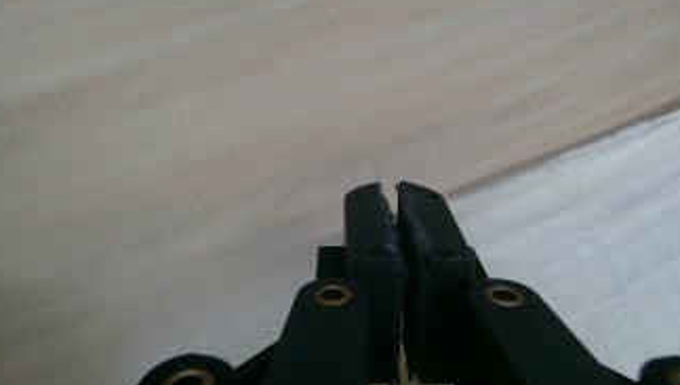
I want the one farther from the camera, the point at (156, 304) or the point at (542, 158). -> point at (542, 158)
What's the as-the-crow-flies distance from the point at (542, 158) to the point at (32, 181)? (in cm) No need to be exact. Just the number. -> 18
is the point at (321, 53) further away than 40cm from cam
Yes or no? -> no
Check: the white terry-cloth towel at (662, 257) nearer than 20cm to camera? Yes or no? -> yes
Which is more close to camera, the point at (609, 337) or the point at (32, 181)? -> point at (609, 337)
